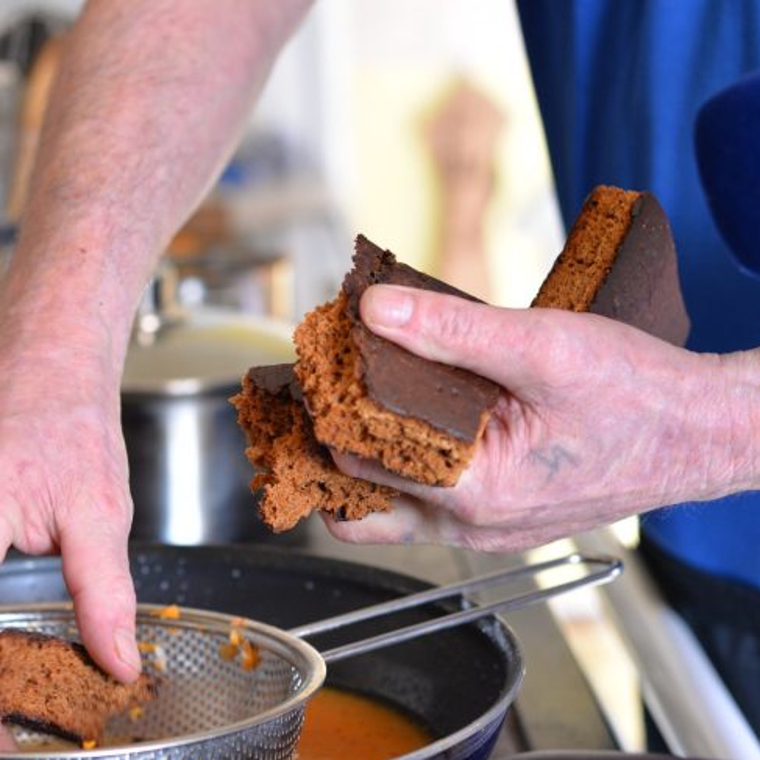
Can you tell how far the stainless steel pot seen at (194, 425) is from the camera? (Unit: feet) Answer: 4.5 feet
